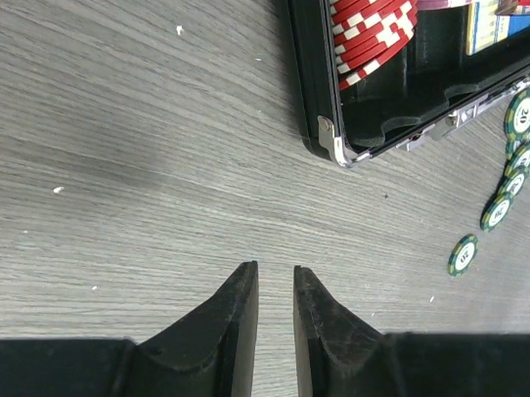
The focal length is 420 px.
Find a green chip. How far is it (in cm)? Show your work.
Pixel: (463, 254)
Endpoints: (452, 274), (474, 235)
Apparent span = sqrt((474 - 452)**2 + (274 - 235)**2) = 45 px
Real span ~ 3.9 cm
Distance = focal length * real span / apparent span = 420 * 3.9 / 45 = 36.4 cm
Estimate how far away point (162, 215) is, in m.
0.180
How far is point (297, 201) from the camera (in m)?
0.225
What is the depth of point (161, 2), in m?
0.147
